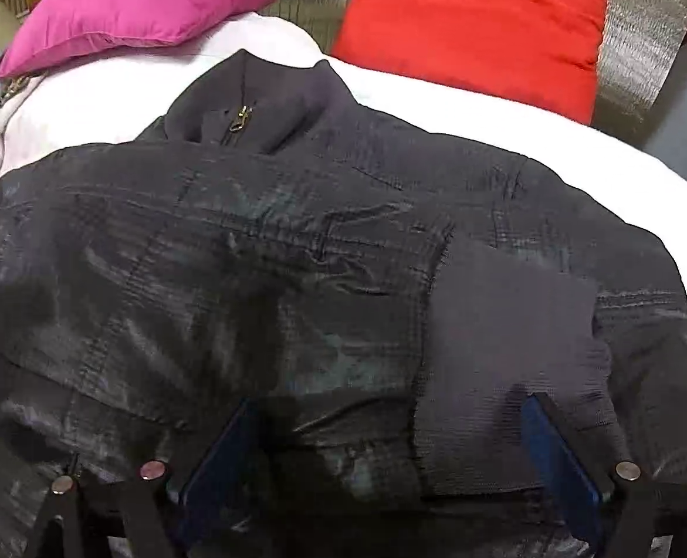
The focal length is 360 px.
Determine whether the knitted cuff at <502, 361> is positioned at a distance of less than 0.3 meters from the camera. Reply YES or NO.
Answer: YES.
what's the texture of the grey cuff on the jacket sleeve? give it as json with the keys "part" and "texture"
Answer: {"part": "cuff", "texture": "ribbed knit"}
What's the camera depth reading for the dark jacket at <285, 256>? [metres] A rough figure will do.
Answer: 0.13 meters.
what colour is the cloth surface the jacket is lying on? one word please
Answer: white
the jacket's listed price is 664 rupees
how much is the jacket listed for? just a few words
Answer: 664 rupees
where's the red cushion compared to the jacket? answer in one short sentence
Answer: the red cushion is behind the jacket, towards the right.
